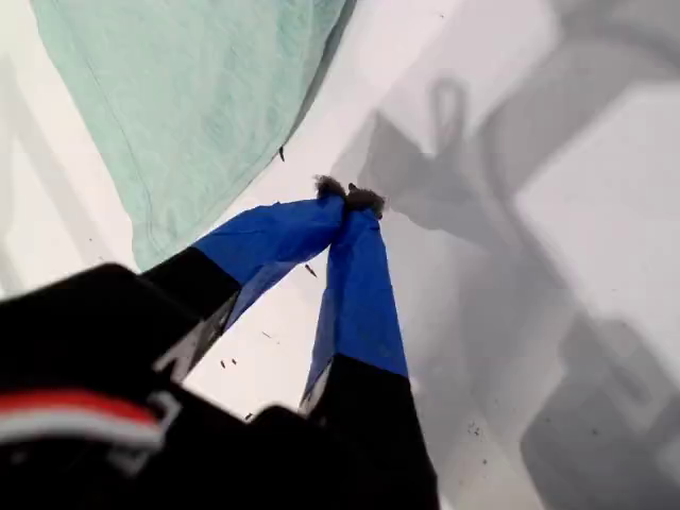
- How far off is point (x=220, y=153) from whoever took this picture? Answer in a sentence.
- Looking through the camera, point (x=220, y=153) is about 8.5 inches away.
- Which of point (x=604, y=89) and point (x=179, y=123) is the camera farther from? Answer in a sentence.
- When point (x=604, y=89) and point (x=179, y=123) are compared by camera distance, the farther is point (x=179, y=123).
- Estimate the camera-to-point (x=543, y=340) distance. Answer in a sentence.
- The distance between the lens and point (x=543, y=340) is 5.6 inches.
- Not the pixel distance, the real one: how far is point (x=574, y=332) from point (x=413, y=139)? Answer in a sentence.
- In the real scene, point (x=574, y=332) and point (x=413, y=139) are separated by 2.7 inches, point to point.
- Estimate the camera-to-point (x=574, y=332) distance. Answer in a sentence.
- In camera coordinates, point (x=574, y=332) has a depth of 5.3 inches.
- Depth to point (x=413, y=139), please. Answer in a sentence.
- From where the picture was taken, point (x=413, y=139) is about 6.0 inches away.
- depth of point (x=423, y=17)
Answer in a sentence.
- The depth of point (x=423, y=17) is 5.6 inches.
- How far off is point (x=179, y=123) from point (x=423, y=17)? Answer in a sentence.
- Point (x=179, y=123) lies at a distance from point (x=423, y=17) of about 5.2 inches.
